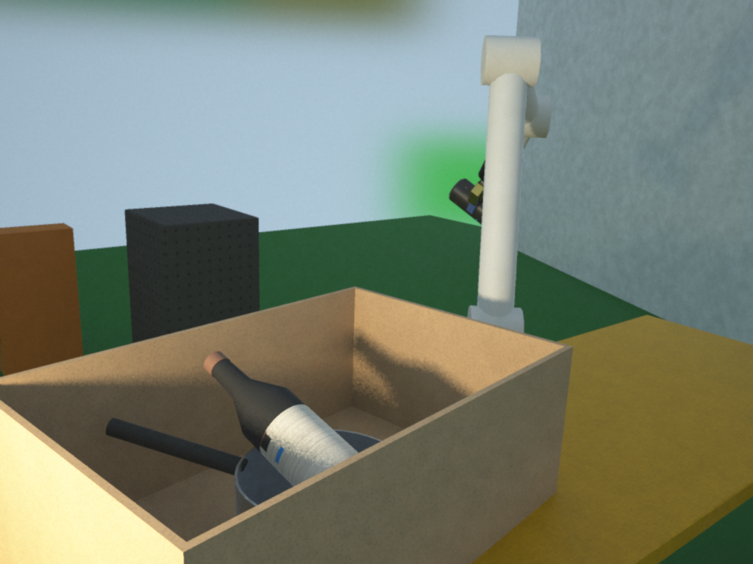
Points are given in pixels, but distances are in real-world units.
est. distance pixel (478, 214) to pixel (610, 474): 72 cm
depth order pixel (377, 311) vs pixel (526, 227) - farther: Pixel (526, 227)
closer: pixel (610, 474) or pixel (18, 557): Pixel (18, 557)
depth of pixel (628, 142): 415 cm
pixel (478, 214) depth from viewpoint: 158 cm
